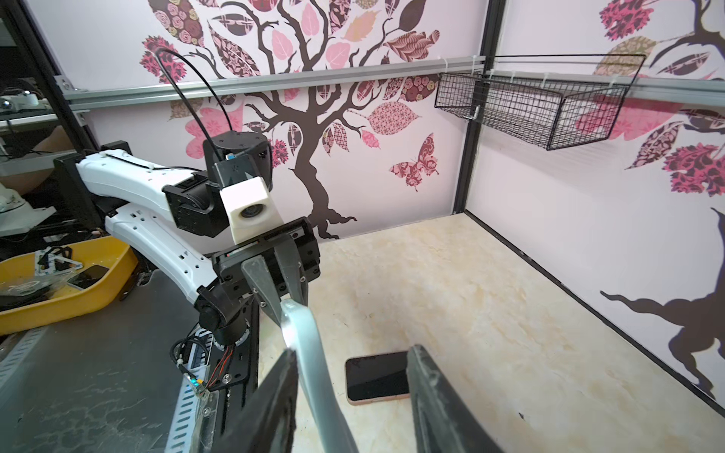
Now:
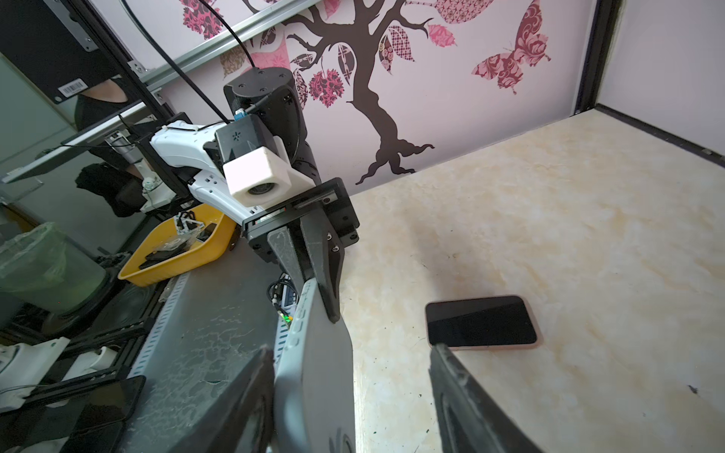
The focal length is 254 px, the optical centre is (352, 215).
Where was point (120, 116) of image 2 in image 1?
[9, 122]
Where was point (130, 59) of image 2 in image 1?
[58, 73]
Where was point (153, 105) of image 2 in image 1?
[70, 124]
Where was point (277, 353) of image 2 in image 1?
[178, 426]
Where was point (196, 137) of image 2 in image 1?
[150, 176]
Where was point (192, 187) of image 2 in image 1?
[110, 220]
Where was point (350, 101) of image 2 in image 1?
[292, 168]
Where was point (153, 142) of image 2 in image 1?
[82, 165]
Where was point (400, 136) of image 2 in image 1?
[330, 206]
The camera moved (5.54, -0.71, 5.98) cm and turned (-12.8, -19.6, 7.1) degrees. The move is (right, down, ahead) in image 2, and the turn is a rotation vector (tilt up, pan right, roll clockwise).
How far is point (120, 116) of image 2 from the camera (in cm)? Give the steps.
Same point in image 1: (9, 122)
Lens distortion: small
Without the rotation = (9, 122) rotated by (12.8, 19.6, -7.1) degrees = (158, 122)
Shift in x = 158 − 120 = 38 px
Pixels from centre = 158 − 352 = -194 px
Depth = (focal length × move right − pixels from centre × move ahead) ÷ shift = (254 × 5.54 − (-194) × 5.98) ÷ 38 = (1407.16 − (-1160.12)) ÷ 38 = 2567.28 ÷ 38 = 67.6 cm
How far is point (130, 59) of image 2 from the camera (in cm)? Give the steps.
Same point in image 1: (58, 73)
Lens distortion: small, but non-square pixels can throw off triangulation
Depth ≈ 55.9 cm
